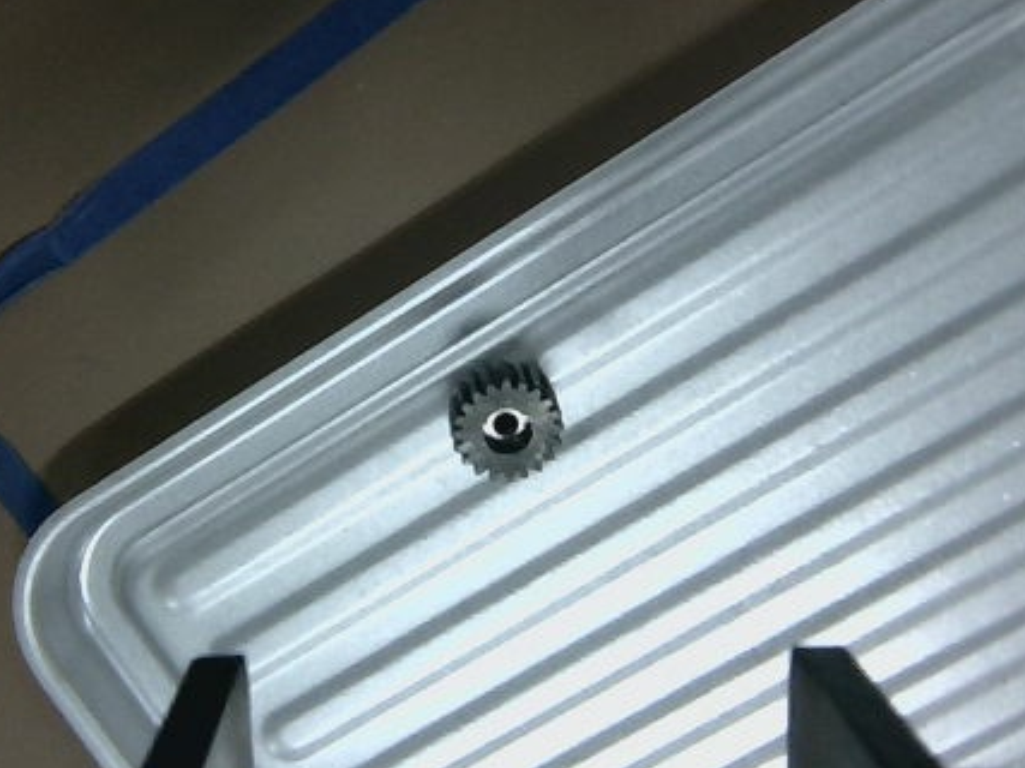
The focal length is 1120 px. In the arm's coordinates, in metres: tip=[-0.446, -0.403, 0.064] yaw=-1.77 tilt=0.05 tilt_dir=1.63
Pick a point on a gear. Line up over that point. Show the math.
Gear: at (505, 414)
Where the gripper would land: (506, 533)
Error right in the picture ≈ 0.001 m
Error up in the picture ≈ 0.028 m
Picture right, in the arm's axes = (cos(yaw), sin(yaw)) = (cos(-1.77), sin(-1.77)) = (-0.198, -0.980)
Picture up, in the arm's axes = (-sin(yaw), cos(yaw)) = (0.980, -0.198)
Move = error right · picture right + error up · picture up = 0.001 · (-0.198, -0.980) + 0.028 · (0.980, -0.198) = (0.027, -0.007) m
New position = tip + move = (-0.446, -0.403) + (0.027, -0.007) = (-0.419, -0.410) m
Distance to move = √(0.027² + (-0.007)²) = 0.028 m
Lined up already (within 0.02 m)? 0.028 ≥ 0.02, so no
